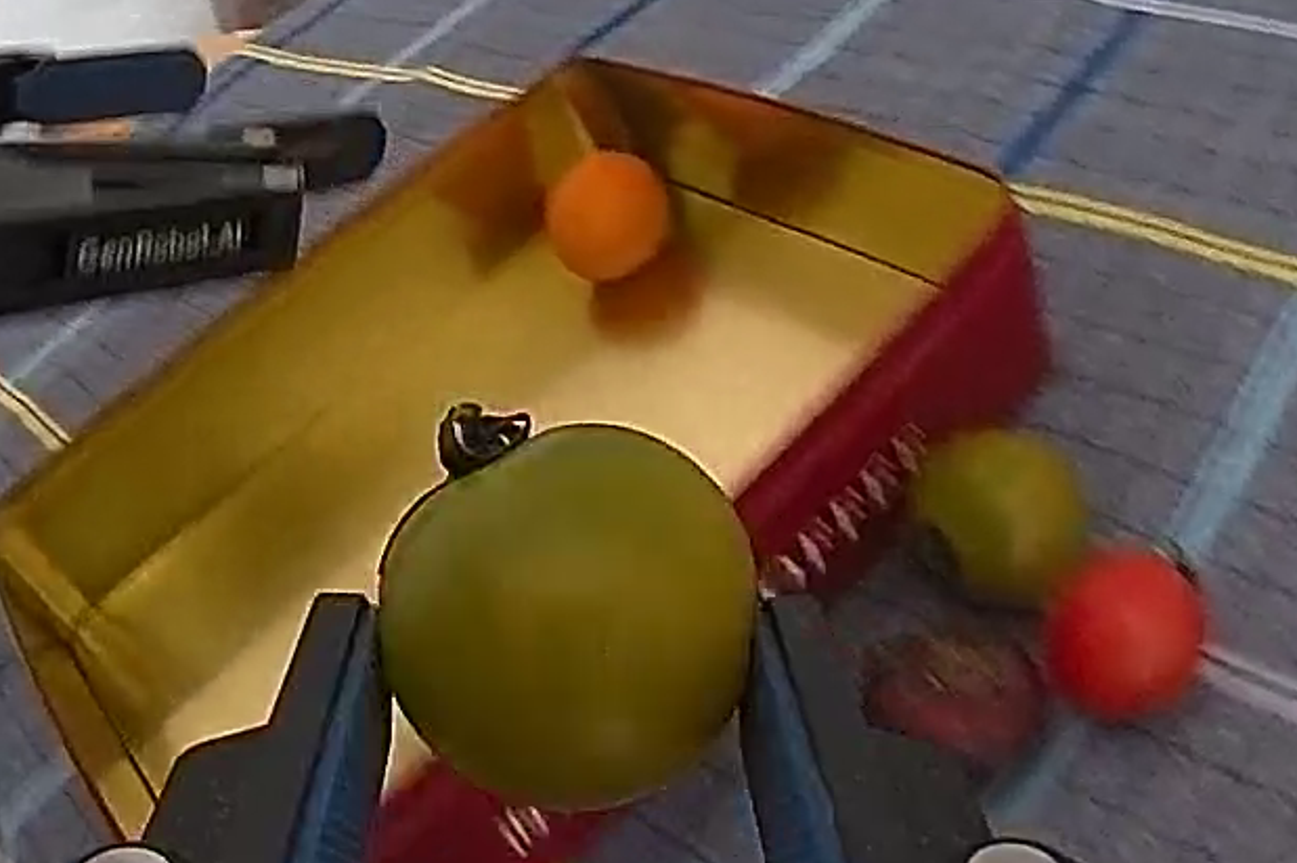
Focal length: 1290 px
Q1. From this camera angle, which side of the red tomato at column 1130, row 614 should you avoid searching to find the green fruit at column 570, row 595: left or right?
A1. right

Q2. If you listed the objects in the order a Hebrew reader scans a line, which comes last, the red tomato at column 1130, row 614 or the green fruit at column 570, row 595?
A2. the green fruit

